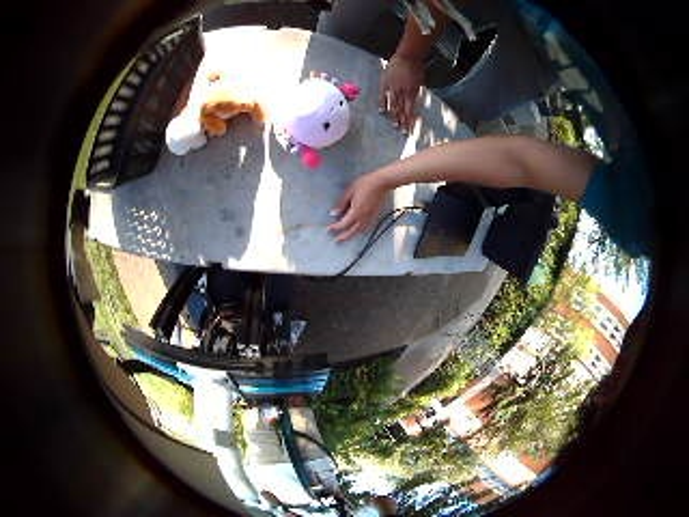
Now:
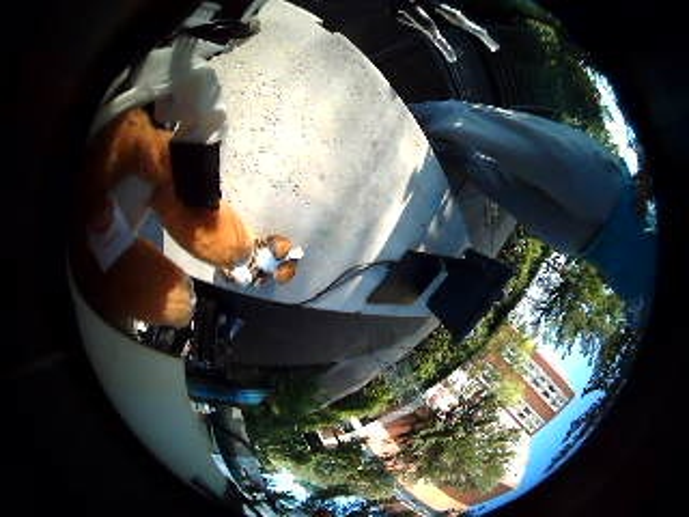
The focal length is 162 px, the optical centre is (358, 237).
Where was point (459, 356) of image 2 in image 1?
[529, 312]
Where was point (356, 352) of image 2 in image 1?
[424, 330]
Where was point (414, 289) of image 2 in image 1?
[462, 236]
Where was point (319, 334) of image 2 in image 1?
[382, 318]
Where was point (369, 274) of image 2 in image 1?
[405, 223]
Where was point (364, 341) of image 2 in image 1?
[430, 316]
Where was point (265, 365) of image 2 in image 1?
[336, 362]
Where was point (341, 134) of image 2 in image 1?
hidden
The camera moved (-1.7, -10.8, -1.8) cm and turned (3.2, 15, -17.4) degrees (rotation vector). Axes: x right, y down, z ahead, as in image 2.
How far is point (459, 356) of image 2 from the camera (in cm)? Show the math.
Match in image 1: (529, 312)
Lens distortion: too large to triangulate
Depth by eye ≈ 320.6 cm
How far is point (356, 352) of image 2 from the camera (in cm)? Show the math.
Match in image 1: (424, 330)
Lens distortion: too large to triangulate
Depth by eye ≈ 207.3 cm
